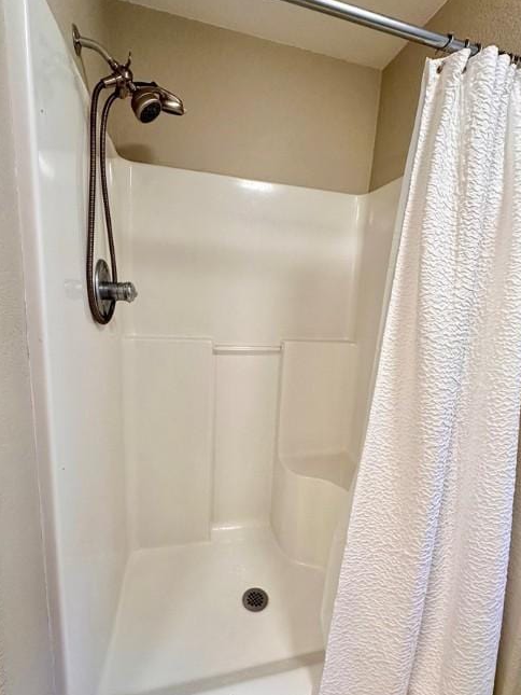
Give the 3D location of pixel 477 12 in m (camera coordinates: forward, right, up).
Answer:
(1.00, 0.65, 0.99)

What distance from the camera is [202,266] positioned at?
142 centimetres

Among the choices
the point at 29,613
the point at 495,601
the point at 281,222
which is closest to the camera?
the point at 29,613

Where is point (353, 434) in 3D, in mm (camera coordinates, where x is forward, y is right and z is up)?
(1558, 446, -419)

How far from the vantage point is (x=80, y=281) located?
32.7 inches

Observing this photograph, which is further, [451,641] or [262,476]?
[262,476]

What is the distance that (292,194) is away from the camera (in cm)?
146

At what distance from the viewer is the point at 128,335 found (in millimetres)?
1364

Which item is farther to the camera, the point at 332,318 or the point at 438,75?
the point at 332,318

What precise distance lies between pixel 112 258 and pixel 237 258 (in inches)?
21.8

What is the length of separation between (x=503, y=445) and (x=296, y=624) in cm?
96

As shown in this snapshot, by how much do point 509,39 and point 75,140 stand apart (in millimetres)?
1130

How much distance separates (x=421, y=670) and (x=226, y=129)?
6.22 ft

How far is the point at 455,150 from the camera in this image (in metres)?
0.67

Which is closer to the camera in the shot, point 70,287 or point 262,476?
point 70,287

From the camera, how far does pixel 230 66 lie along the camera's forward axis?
1.36 meters

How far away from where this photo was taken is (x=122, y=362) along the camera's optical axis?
52.4 inches

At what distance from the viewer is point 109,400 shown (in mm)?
1118

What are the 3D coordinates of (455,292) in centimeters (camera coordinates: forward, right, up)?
(68, 41, 11)

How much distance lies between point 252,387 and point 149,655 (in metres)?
0.98

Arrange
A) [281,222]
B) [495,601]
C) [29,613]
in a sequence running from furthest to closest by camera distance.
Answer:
[281,222], [495,601], [29,613]

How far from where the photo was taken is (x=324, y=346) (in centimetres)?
154

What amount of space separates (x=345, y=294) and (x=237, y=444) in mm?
867
